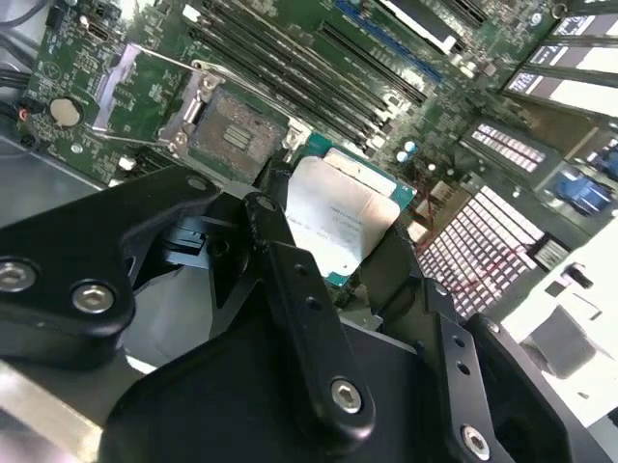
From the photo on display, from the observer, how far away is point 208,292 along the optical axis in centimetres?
28.1

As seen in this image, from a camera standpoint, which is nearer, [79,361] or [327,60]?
[79,361]

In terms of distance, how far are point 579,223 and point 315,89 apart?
0.606ft

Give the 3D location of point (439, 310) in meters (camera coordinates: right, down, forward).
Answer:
(0.039, 0.024, 0.113)

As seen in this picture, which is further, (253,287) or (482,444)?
(253,287)

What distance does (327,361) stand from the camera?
6.8 cm

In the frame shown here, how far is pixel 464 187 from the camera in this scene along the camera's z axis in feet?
0.935

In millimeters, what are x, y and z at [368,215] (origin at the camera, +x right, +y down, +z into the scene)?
(23, -5, 146)

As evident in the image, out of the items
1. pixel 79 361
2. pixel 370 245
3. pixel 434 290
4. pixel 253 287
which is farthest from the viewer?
pixel 370 245

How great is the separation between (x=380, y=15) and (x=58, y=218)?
0.193 meters

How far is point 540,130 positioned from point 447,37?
0.076 metres

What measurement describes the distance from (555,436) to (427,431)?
3.6 centimetres

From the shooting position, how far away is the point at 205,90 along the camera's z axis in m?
0.270

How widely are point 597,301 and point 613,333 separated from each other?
3.18 inches

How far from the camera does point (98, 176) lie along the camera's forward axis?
0.994ft

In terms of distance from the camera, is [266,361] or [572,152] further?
[572,152]

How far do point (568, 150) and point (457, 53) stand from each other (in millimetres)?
79

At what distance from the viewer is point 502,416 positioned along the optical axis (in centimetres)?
9.8

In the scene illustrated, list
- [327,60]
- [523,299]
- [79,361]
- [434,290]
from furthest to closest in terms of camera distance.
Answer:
[327,60]
[523,299]
[434,290]
[79,361]

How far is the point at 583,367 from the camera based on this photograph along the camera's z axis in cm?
23.1

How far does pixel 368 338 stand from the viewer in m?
0.092

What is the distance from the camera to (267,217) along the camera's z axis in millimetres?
109

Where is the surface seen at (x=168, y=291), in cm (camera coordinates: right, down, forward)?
(-9.3, 4.2, 25.5)
